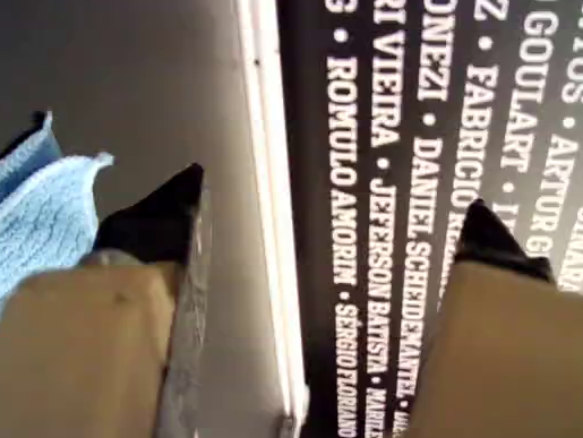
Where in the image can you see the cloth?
[14, 230]

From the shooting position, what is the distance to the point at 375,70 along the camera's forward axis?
576 mm

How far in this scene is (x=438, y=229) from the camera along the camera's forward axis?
26.81 inches

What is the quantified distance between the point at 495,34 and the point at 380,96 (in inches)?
4.70

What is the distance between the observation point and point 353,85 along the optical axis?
23.18 inches

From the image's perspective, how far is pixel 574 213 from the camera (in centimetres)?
63.3

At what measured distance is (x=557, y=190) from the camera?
619 millimetres

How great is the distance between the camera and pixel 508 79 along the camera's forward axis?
0.56 m

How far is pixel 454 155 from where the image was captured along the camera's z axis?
61.7cm

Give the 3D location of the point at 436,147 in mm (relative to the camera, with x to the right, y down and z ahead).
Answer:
(150, -74, 615)

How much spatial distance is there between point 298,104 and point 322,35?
78 mm

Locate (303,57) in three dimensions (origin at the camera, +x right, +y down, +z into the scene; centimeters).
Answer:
(1.2, -15.7, 58.0)

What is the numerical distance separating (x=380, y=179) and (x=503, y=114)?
0.14 meters

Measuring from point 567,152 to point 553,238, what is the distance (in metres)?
0.11

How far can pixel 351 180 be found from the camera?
661mm
